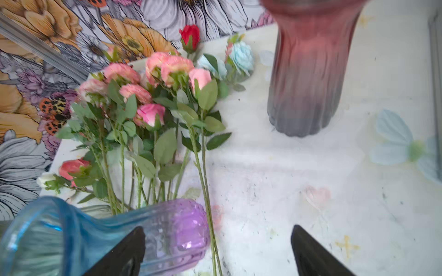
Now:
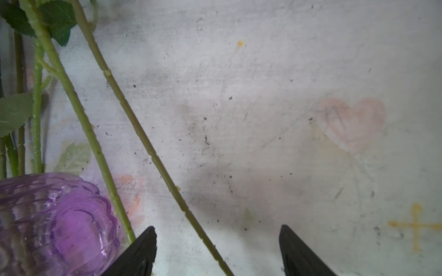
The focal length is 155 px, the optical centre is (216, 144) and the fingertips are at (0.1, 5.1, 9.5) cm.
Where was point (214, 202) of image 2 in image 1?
[256, 223]
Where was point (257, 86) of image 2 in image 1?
[277, 175]
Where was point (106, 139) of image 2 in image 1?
[209, 187]
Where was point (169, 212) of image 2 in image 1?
[234, 225]
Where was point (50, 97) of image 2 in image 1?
[185, 165]
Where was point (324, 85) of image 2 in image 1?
[305, 179]
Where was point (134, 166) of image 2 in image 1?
[220, 201]
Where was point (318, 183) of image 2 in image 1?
[304, 220]
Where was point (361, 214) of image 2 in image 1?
[323, 237]
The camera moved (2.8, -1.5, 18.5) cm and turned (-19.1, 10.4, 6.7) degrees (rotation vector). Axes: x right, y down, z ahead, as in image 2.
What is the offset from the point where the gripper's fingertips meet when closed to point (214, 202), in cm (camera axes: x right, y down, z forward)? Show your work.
Same point in image 1: (256, 223)
Lens distortion: small, but non-square pixels can throw off triangulation
Depth ≈ 12.0 cm
Right of the camera ≈ -0.2 cm
Down from the camera ≈ 4.2 cm
Offset = (right, down, depth) - fingertips = (-0.2, 4.2, 12.0) - (0.1, 5.1, 9.5) = (-0.3, -0.9, 2.5) cm
Would closing now pinch that exact spot? no
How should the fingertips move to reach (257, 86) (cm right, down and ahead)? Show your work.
Same point in image 1: (277, 175)
Lens distortion: small, but non-square pixels can throw off triangulation
Depth ≈ 11.3 cm
Right of the camera ≈ 3.0 cm
Down from the camera ≈ -3.9 cm
Offset = (right, down, depth) - fingertips = (3.0, -3.9, 11.3) - (0.1, 5.1, 9.5) = (2.9, -9.0, 1.8) cm
Would closing now pinch that exact spot? no
